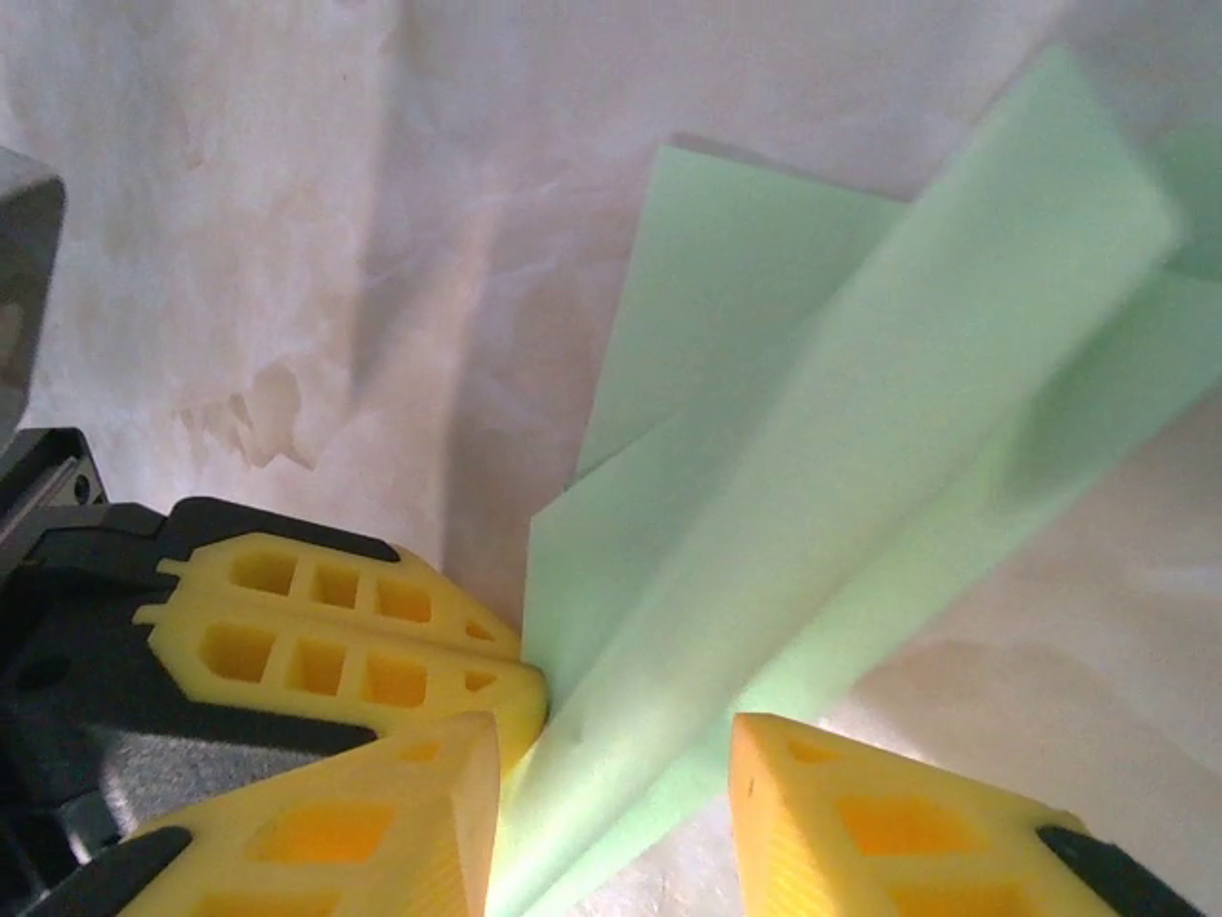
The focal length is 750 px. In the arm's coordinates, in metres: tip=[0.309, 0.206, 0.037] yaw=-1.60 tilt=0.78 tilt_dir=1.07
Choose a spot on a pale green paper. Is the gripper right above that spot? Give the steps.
Pale green paper: pixel (711, 535)
Spot straight below the gripper: (712, 695)
Error right in the image ≈ -0.002 m
Error up in the image ≈ 0.023 m
Image right, in the arm's axes = (cos(yaw), sin(yaw)) = (cos(-1.60), sin(-1.60)) = (-0.029, -1.000)
Image up, in the arm's axes = (-sin(yaw), cos(yaw)) = (1.000, -0.029)
Move = error right × image right + error up × image up = -0.002 × (-0.029, -1.000) + 0.023 × (1.000, -0.029) = (0.023, 0.001) m
New position = tip + move = (0.309, 0.206) + (0.023, 0.001) = (0.332, 0.207) m
Distance to move = √(0.023² + 0.001²) = 0.023 m
Lined up (within 0.02 m)? 0.023 ≥ 0.02, so no
